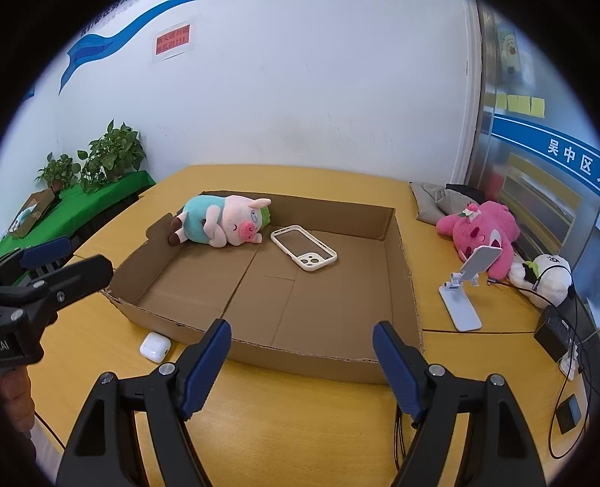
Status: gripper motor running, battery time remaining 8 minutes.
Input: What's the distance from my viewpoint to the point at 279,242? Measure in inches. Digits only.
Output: 18
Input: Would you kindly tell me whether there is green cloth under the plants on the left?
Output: Yes, there is green cloth under the plants on the left.
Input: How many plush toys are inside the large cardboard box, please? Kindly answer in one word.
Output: One
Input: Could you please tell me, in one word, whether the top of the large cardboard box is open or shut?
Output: Open
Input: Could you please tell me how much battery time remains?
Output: There are 8 minutes of battery time remaining.
